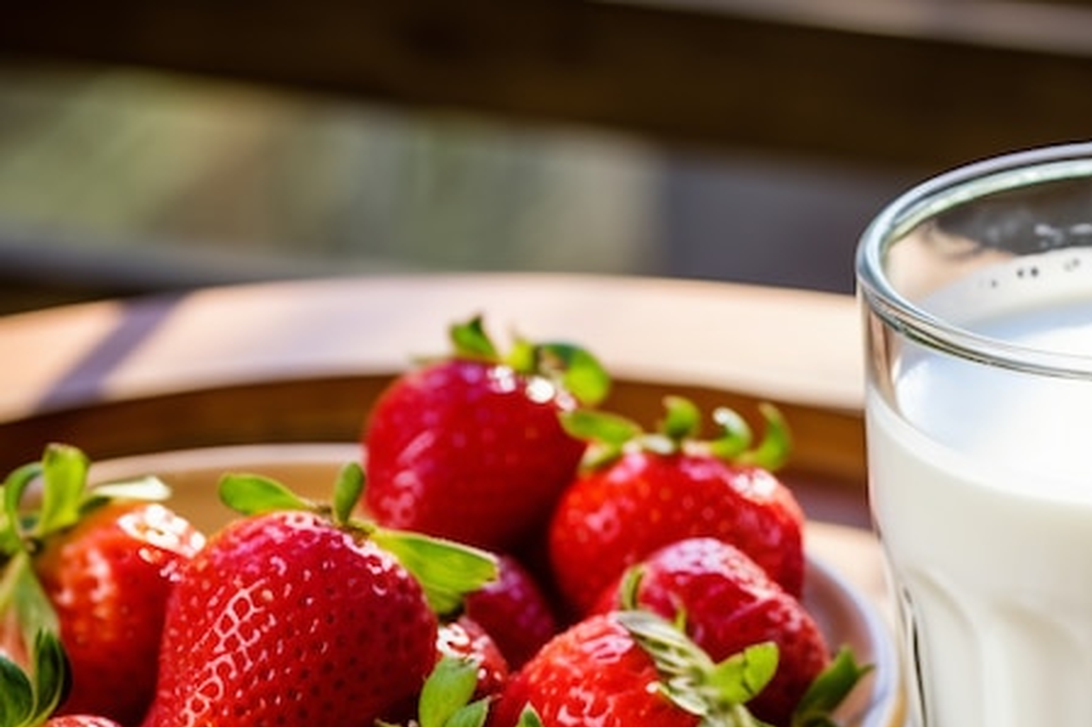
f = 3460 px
Depth of the strawberry stem near (x=400, y=543) from the viewer in centimetres?
=> 50.3 cm
Compute the depth of the spot at (x=706, y=606) in camera coordinates. (in centimetres)
=> 50.6 cm
What's the camera depth reading for the spot at (x=922, y=504) in centimetres?
=> 49.8 cm
